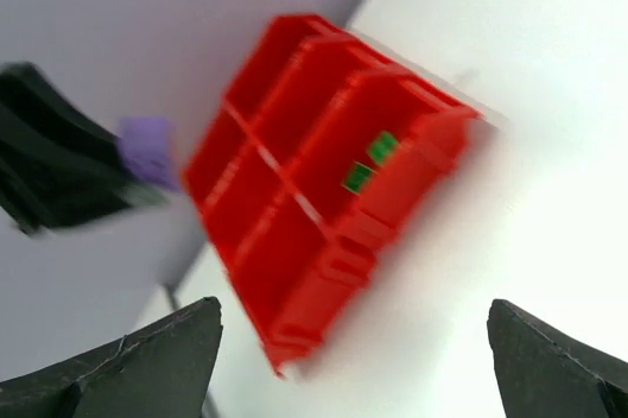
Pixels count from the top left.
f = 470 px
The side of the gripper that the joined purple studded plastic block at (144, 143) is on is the left.
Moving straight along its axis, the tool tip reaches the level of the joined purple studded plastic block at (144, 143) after 20 centimetres.
